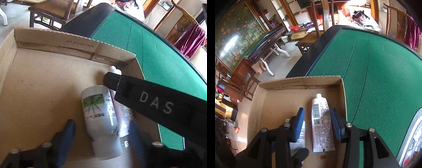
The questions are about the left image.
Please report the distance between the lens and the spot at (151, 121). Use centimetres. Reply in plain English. From the viewpoint of this photo, the spot at (151, 121) is 14.2 centimetres away.
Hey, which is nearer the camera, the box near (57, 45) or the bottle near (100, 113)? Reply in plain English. When the box near (57, 45) and the bottle near (100, 113) are compared by distance to the camera, the closer is the bottle.
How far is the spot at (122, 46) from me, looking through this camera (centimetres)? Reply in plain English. Along the camera's viewing axis, the spot at (122, 46) is 27.6 centimetres out.
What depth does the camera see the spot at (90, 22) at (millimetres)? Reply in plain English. In this image, the depth of the spot at (90, 22) is roughly 279 millimetres.
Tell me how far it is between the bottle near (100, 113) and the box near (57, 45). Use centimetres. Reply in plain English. As the crow flies, the bottle near (100, 113) to the box near (57, 45) is 11.3 centimetres.
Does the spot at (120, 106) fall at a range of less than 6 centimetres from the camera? no
